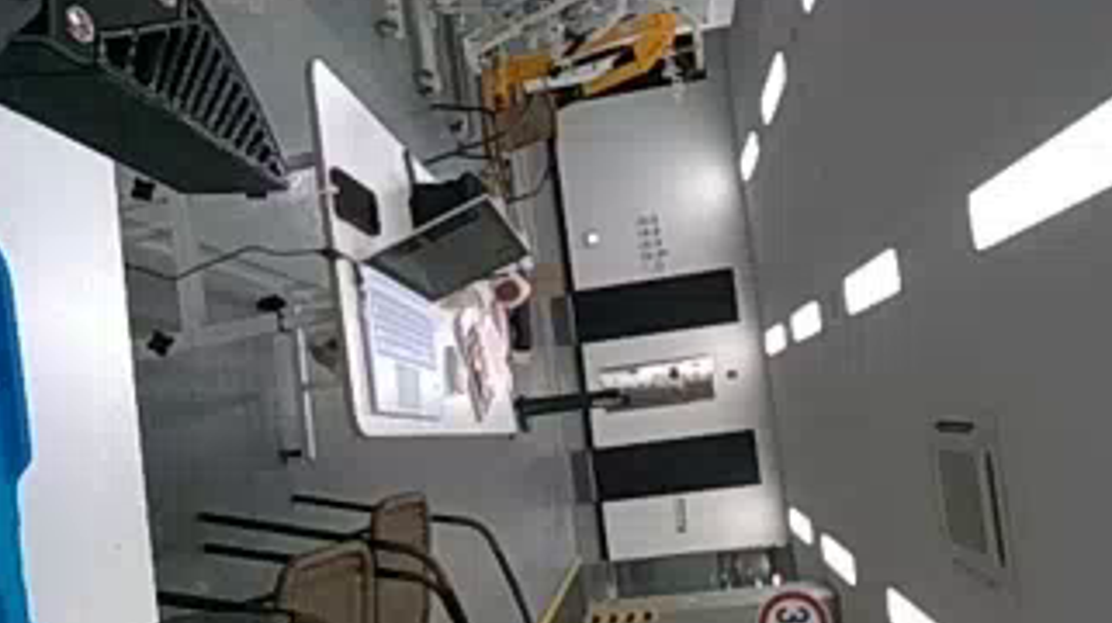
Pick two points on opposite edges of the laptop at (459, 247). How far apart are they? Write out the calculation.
True span ~ 21.9 cm
Edges: (395, 279), (507, 224)
Span in the image = sqrt((507 - 395)**2 + (279 - 224)**2) = 125 px
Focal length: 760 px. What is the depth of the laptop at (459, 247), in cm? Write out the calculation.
Depth = focal length * true span / span in the image = 760 * 21.9 / 125 = 133.2 cm
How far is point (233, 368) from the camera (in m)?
2.090
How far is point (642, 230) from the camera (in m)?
7.974
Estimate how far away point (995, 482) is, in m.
3.655
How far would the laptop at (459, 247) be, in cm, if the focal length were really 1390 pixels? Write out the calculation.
Depth = focal length * true span / span in the image = 1390 * 21.9 / 125 = 243.5 cm
